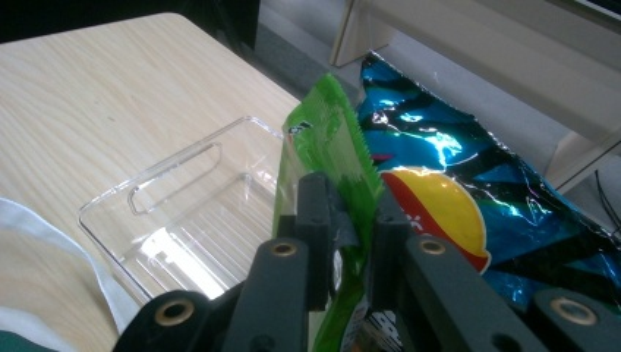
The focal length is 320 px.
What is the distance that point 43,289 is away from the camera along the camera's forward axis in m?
0.232

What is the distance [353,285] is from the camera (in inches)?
3.31

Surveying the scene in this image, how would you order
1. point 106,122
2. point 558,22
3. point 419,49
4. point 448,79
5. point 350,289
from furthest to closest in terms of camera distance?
point 419,49 > point 448,79 > point 558,22 > point 106,122 > point 350,289

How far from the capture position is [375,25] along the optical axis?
1560mm

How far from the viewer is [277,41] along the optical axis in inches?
66.84

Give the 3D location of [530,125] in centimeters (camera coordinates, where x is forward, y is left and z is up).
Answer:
(173.0, -120.7, 28.2)

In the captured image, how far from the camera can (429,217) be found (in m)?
0.103

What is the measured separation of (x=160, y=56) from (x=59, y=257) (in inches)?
11.49

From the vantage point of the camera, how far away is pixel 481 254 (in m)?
0.095

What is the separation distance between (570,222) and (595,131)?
1413 mm

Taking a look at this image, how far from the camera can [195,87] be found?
0.407m

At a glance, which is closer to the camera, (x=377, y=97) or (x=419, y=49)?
(x=377, y=97)

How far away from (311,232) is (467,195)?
5.4cm

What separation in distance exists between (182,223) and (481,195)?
0.255 meters

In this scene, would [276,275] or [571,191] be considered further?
[571,191]

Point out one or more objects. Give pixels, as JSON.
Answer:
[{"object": "clear plastic tray", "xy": [182, 213]}, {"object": "green foil snack packet", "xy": [330, 147]}]

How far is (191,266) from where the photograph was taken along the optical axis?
0.264 metres

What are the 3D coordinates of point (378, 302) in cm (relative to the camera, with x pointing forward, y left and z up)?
(7.8, -1.7, -3.1)
